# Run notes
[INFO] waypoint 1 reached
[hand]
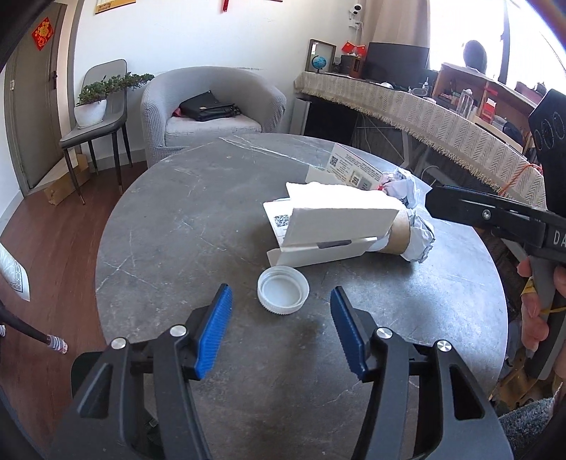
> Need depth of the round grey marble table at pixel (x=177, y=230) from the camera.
Around 16.2 centimetres
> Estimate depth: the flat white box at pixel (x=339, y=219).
Around 12.1 centimetres
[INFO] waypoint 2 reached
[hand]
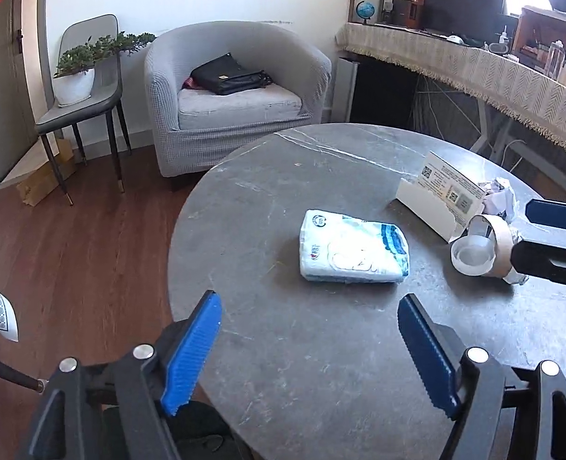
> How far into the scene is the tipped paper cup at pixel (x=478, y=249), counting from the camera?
Around 19.4 centimetres
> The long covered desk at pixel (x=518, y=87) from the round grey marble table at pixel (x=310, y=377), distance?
Around 98.6 centimetres
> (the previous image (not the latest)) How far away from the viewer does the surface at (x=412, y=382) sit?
Around 9.2 centimetres
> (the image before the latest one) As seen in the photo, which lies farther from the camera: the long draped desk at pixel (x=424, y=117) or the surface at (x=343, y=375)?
The long draped desk at pixel (x=424, y=117)
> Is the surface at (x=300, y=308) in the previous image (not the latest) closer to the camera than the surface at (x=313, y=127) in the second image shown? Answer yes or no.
Yes
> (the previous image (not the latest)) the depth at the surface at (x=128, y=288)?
Around 11.5 centimetres
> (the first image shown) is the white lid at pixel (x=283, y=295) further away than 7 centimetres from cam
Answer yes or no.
Yes
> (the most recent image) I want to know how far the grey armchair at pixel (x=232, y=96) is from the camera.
Around 101.6 centimetres
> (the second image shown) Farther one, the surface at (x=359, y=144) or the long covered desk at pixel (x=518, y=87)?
The long covered desk at pixel (x=518, y=87)
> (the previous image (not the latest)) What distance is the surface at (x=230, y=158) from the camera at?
Around 27.2 centimetres
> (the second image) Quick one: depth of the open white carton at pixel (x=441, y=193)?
Around 23.7 centimetres
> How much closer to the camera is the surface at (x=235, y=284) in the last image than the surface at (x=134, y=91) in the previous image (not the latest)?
75.2 centimetres
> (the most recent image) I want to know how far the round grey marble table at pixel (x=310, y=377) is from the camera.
Around 14.0 centimetres
